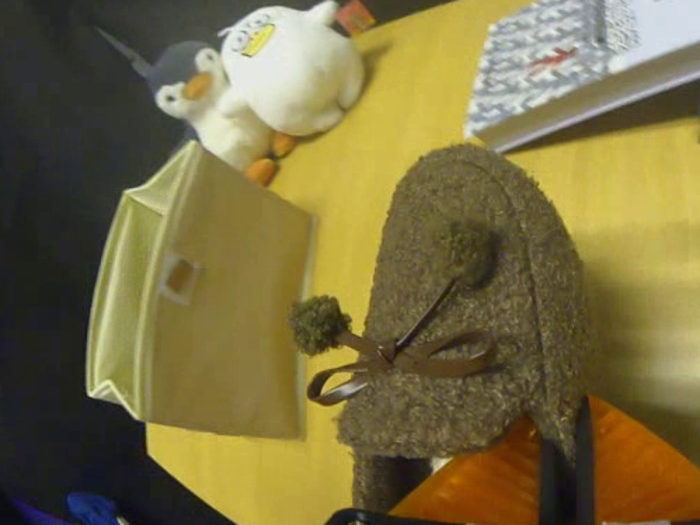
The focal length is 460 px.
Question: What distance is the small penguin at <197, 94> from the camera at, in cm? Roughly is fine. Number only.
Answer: 54

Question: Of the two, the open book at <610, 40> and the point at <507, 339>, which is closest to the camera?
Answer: point at <507, 339>

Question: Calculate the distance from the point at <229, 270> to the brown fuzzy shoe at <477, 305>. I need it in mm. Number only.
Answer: 322

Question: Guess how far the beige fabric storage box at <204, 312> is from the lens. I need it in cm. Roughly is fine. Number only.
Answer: 40

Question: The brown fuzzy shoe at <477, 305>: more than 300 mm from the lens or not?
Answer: No

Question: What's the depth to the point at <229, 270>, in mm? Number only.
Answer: 426

